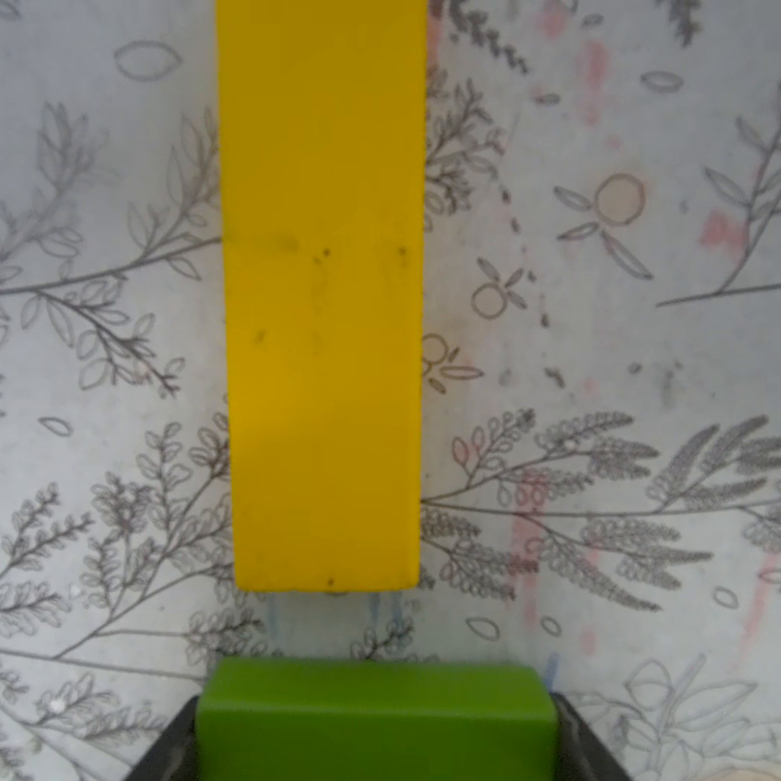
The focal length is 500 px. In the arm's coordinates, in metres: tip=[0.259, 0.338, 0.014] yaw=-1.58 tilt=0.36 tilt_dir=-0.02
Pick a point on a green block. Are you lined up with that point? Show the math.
Green block: at (376, 771)
Where the gripper would land: (377, 722)
Gap right in the picture: about 0.000 m
Gap up in the picture: about 0.001 m
Picture right, in the arm's axes = (cos(yaw), sin(yaw)) = (cos(-1.58), sin(-1.58)) = (-0.009, -1.000)
Picture up, in the arm's axes = (-sin(yaw), cos(yaw)) = (1.000, -0.009)
Move = gap right * picture right + gap up * picture up = 0.000 * (-0.009, -1.000) + 0.001 * (1.000, -0.009) = (0.001, 0.000) m
Target = tip + move = (0.259, 0.338) + (0.001, 0.000) = (0.260, 0.338) m
Length of the move = sqrt(0.001^2 + 0.000^2) = 0.001 m
Lined up (within 0.02 m)? 0.001 < 0.02, so yes
